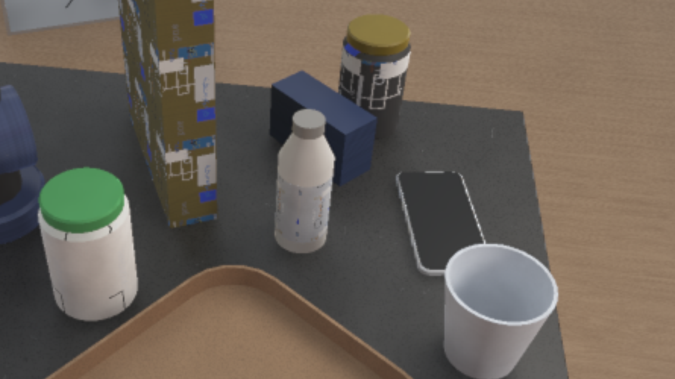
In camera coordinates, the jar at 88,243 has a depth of 0.68 metres.
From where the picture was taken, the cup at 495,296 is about 0.77 metres away.
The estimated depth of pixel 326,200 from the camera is 0.81 metres.
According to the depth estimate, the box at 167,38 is 0.70 metres from the camera.
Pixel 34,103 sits 1.00 metres from the camera.
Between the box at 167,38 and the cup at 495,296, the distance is 0.37 metres.
